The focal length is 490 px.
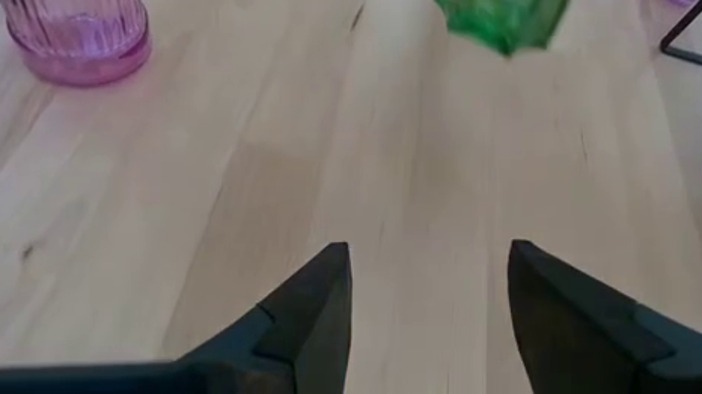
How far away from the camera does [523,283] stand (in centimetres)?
9.2

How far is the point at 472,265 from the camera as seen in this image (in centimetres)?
24.9

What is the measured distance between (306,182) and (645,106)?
0.27 meters

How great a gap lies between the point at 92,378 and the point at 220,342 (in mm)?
29

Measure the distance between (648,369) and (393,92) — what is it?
0.26 meters

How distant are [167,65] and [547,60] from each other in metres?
0.26

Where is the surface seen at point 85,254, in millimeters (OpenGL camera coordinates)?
(-113, -25, -215)

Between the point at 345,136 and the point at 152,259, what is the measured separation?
0.12 meters

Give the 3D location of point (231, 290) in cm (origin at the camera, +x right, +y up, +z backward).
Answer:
(-5.2, -4.1, -21.9)

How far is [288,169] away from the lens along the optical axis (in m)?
0.26

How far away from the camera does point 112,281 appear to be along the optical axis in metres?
0.21

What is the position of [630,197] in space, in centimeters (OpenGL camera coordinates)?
(17.5, 0.0, -29.7)

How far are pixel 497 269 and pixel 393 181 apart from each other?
7.2 centimetres

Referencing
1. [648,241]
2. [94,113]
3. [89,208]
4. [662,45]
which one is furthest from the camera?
[662,45]

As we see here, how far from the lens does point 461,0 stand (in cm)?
22.9

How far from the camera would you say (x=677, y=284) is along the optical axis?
269mm

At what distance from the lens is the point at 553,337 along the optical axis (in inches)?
3.20

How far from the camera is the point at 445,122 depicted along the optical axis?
298 millimetres

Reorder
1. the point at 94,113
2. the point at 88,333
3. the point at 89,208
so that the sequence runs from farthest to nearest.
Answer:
the point at 94,113, the point at 89,208, the point at 88,333

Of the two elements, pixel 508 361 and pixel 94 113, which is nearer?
pixel 508 361

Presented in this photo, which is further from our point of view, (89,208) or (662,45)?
(662,45)

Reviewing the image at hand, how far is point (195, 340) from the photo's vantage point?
0.20 m

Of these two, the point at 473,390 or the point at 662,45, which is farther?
the point at 662,45
